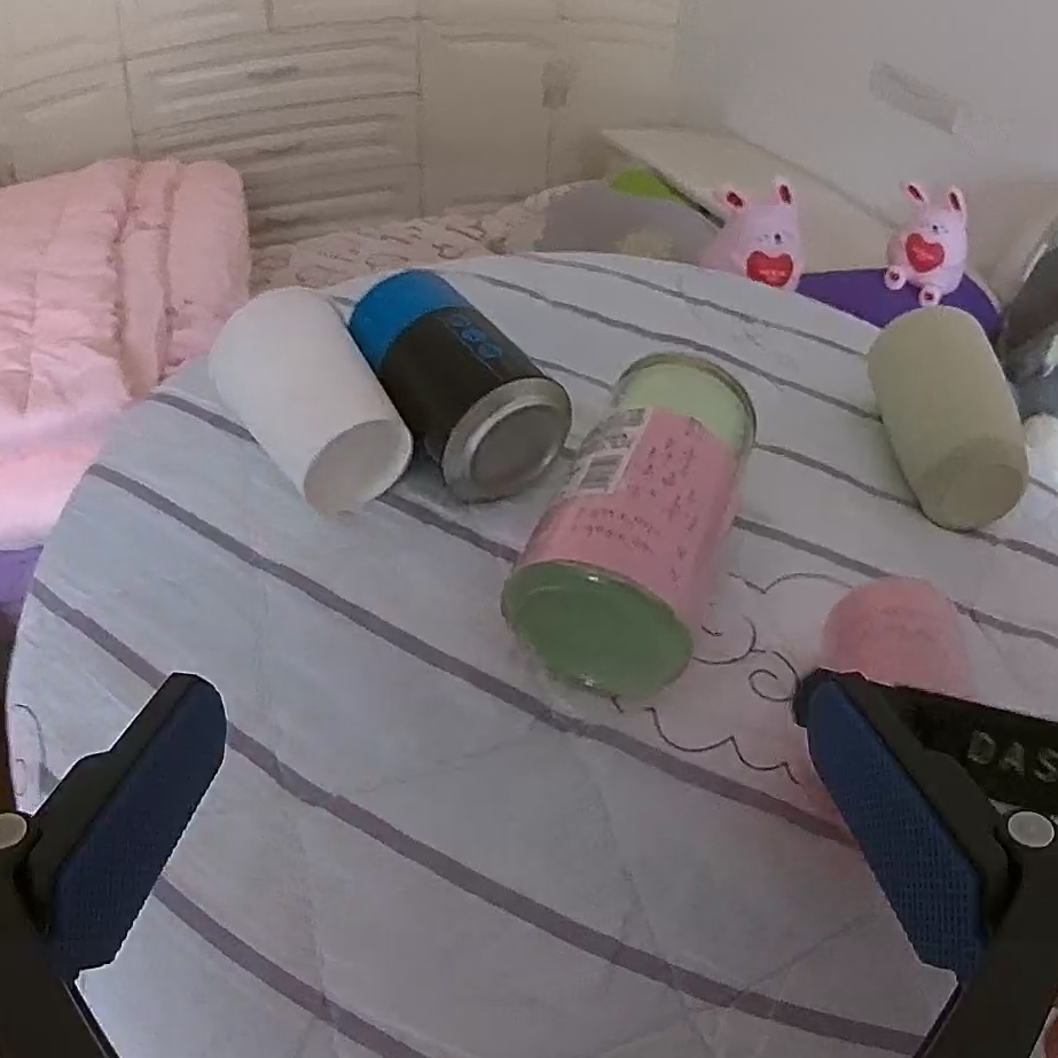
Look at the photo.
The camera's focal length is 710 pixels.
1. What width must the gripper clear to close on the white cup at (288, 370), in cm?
5.7 cm.
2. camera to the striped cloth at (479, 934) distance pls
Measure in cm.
17.5 cm.
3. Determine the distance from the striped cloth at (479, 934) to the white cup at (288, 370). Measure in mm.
226 mm.
